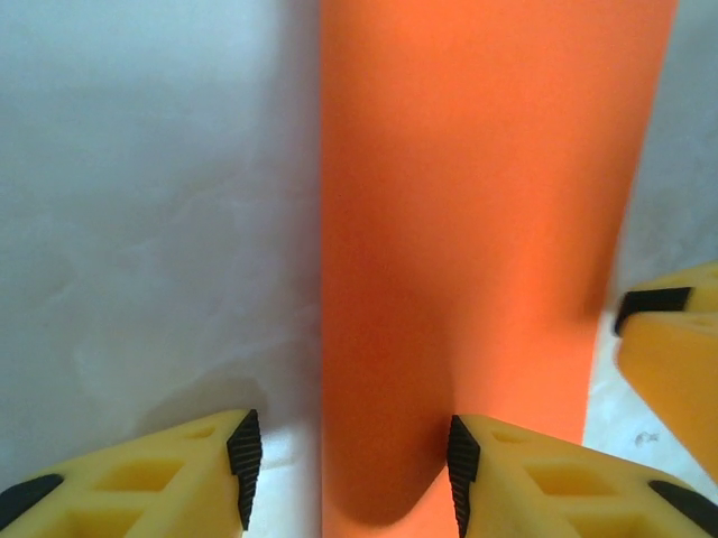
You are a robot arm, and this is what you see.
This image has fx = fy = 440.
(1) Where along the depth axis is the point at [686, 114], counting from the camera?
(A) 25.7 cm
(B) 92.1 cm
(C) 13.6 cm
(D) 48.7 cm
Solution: C
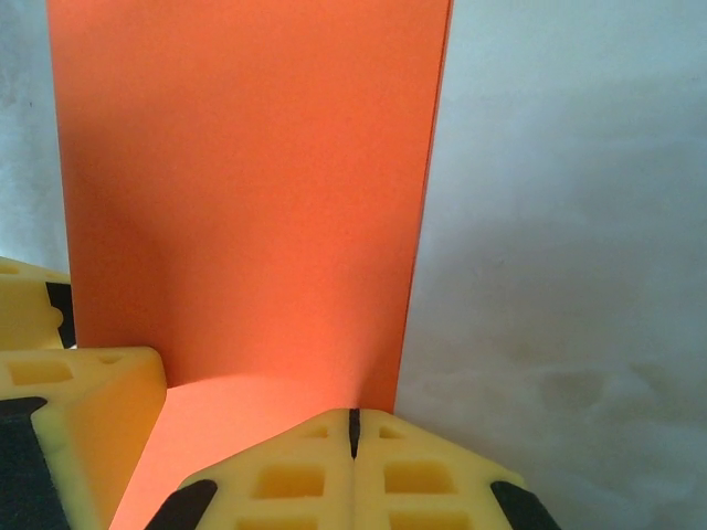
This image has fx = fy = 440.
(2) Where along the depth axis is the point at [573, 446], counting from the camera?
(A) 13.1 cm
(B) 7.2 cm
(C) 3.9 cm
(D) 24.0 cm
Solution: B
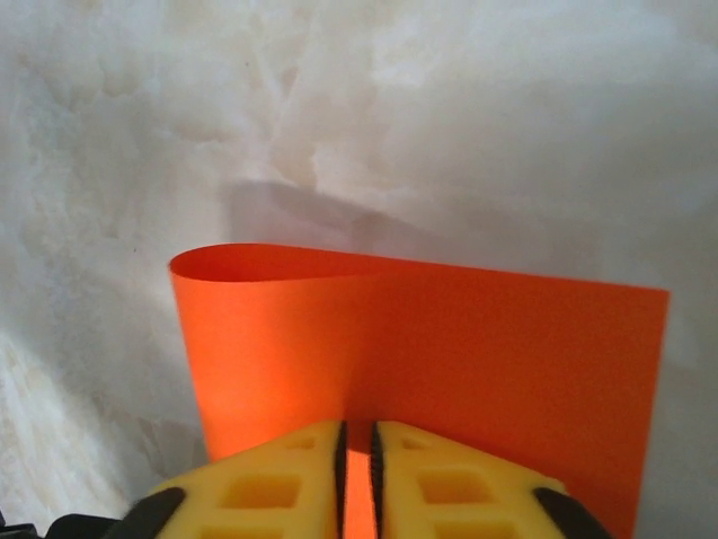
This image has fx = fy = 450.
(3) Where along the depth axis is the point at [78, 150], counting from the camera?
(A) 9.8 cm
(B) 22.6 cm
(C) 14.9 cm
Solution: C
